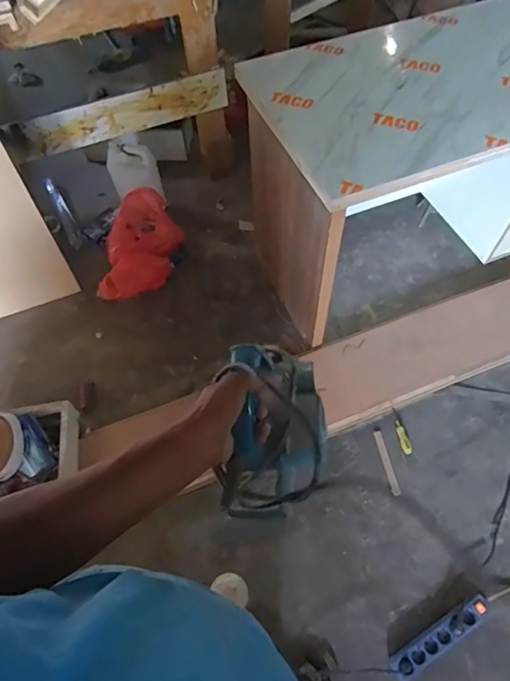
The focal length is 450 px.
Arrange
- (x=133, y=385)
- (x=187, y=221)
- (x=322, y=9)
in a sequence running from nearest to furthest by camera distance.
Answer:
(x=133, y=385), (x=187, y=221), (x=322, y=9)

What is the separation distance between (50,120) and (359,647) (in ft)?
6.61

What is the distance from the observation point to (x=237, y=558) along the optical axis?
1328mm

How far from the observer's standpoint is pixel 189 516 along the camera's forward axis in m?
1.37

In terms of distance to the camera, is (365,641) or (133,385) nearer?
(365,641)

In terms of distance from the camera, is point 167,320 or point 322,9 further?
point 322,9

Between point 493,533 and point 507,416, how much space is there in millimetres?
398

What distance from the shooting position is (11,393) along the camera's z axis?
168.3 cm

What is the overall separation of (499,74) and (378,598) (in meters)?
1.50

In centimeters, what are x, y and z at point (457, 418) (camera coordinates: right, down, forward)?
(68.0, 26.2, 152.0)

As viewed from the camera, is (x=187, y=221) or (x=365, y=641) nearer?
(x=365, y=641)

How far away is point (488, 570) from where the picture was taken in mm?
1266

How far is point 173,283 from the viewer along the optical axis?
75.26 inches

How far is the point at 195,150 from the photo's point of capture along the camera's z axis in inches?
86.69

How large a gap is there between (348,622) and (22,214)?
6.159 ft

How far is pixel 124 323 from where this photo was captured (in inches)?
68.70

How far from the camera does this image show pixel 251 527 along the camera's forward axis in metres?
1.35

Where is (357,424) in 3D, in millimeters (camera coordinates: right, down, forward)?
(337, 276, 1486)

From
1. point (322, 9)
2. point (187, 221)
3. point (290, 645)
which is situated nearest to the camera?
point (290, 645)

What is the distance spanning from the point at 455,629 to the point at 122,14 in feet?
7.05

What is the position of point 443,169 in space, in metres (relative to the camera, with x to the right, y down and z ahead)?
(0.447, -0.405, 1.072)

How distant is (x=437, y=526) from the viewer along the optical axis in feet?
4.34

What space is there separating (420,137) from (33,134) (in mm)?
1428
